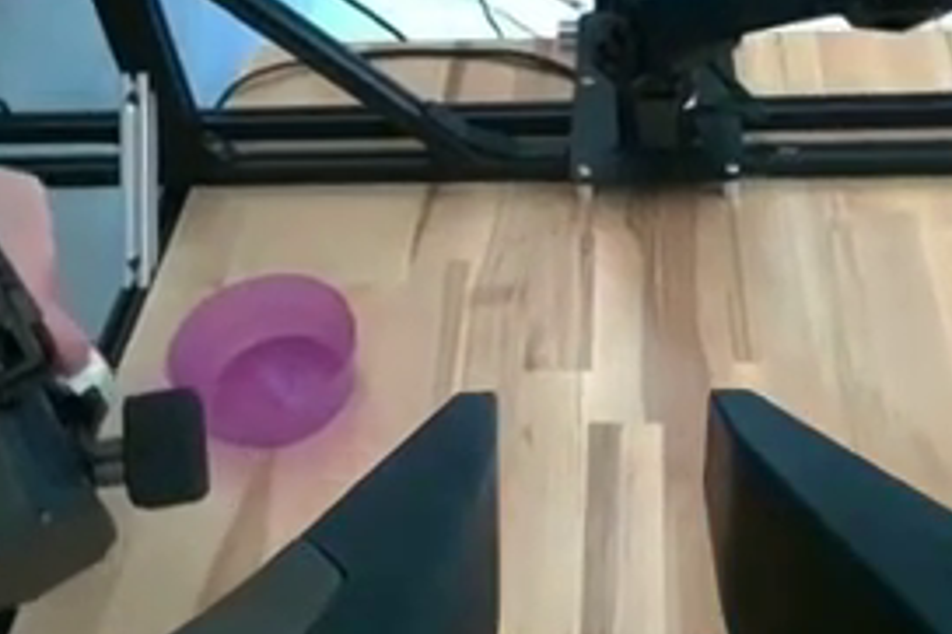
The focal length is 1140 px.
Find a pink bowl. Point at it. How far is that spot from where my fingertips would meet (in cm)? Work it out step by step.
Where the fingertips would meet: pixel (615, 436), depth ≈ 10.9 cm
Pink bowl: pixel (264, 334), depth ≈ 76.7 cm
Forward = object depth − fingertip depth = 76.7 − 10.9 = 65.8 cm
Right of the fingertips ≈ -17.3 cm
Down from the fingertips ≈ 4.3 cm
Distance = √(forward² + right² + down²) = √(65.8² + (-17.3)² + 4.3²) = 68.2 cm
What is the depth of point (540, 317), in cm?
77.2
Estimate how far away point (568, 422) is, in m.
0.705
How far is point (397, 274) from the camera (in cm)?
81.5
